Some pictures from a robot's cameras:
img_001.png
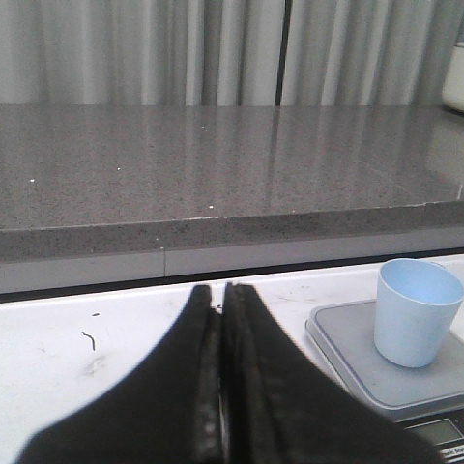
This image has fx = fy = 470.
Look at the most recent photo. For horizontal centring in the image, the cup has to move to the left.
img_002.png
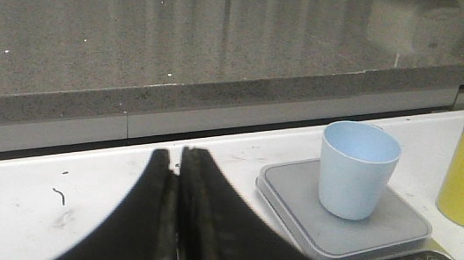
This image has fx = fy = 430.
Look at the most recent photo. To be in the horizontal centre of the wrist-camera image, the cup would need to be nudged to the left.
